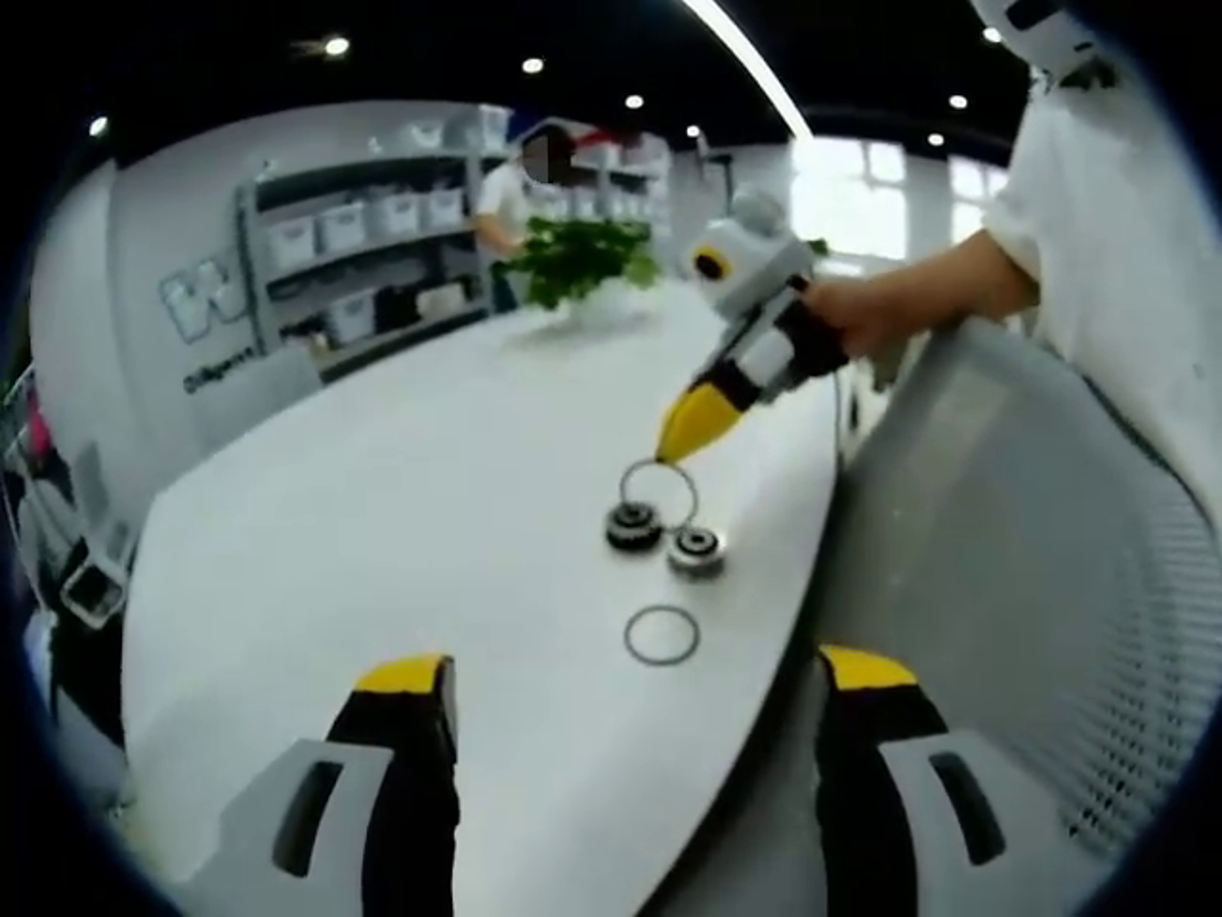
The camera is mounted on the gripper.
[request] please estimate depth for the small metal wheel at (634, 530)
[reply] approx. 28.7 cm
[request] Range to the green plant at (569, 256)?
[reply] approx. 80.3 cm
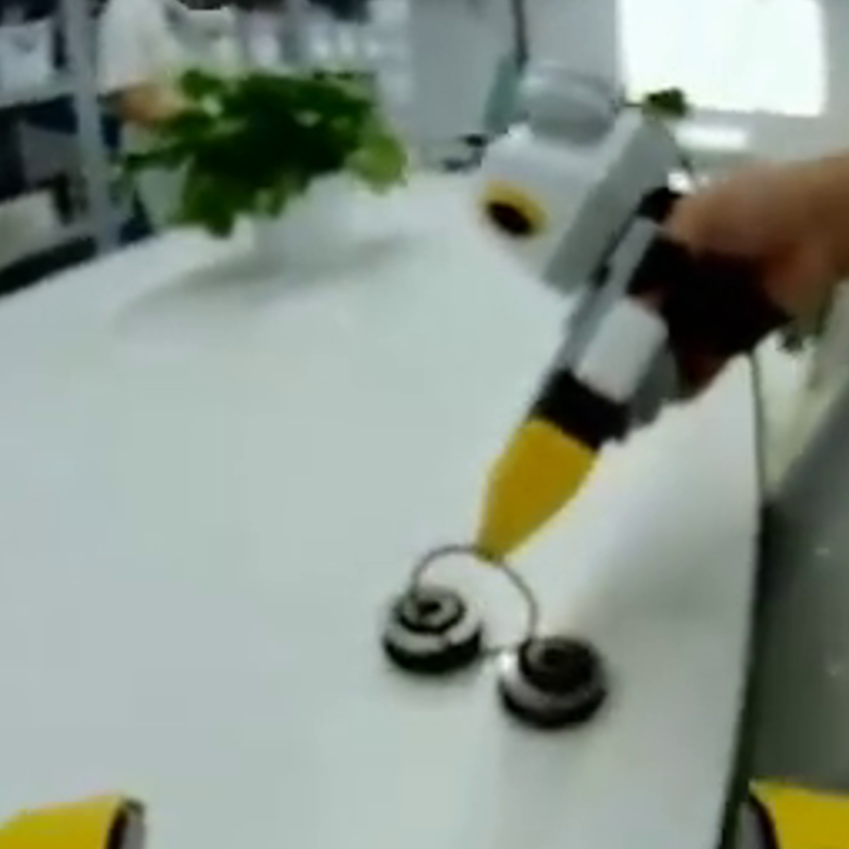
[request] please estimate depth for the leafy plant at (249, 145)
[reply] approx. 80.1 cm
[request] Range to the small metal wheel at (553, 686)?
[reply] approx. 25.8 cm
